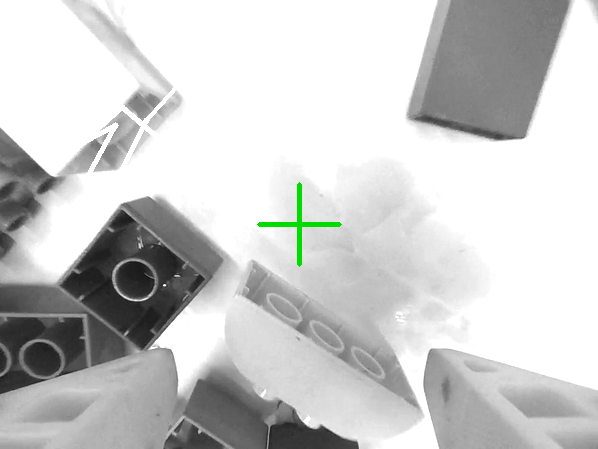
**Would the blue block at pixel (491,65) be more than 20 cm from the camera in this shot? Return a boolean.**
False

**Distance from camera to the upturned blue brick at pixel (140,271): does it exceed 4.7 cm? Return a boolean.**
True

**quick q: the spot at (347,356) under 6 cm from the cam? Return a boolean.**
False

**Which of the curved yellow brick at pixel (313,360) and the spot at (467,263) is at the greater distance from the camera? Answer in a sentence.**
I think the spot at (467,263).

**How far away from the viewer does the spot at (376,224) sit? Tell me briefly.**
Estimated at 12.3 cm.

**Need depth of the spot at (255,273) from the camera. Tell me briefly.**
11.8 cm from the camera.

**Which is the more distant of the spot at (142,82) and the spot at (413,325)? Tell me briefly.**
The spot at (413,325), I'd say.

